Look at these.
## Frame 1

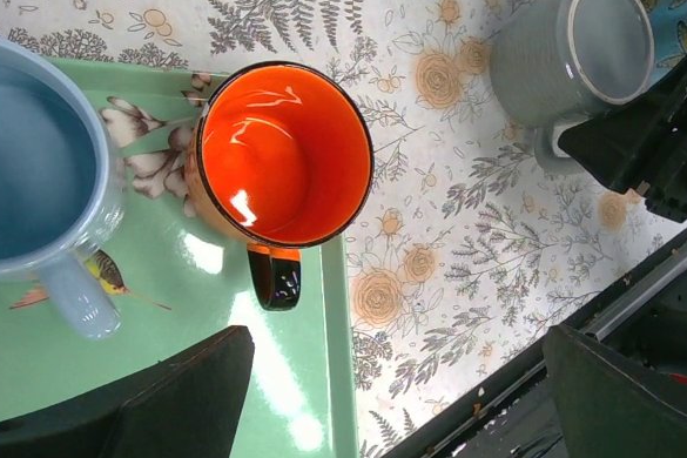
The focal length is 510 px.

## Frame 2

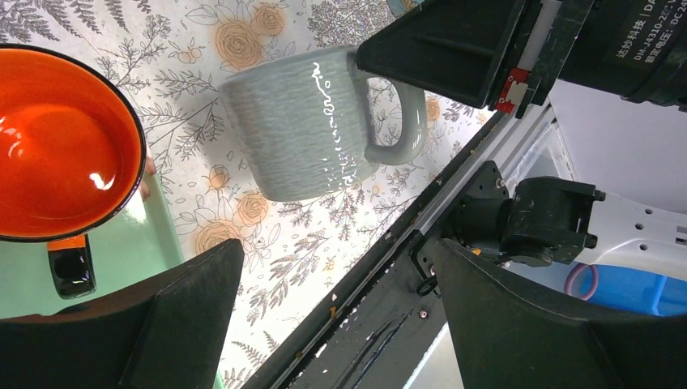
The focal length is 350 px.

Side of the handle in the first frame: left.
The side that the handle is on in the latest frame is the left.
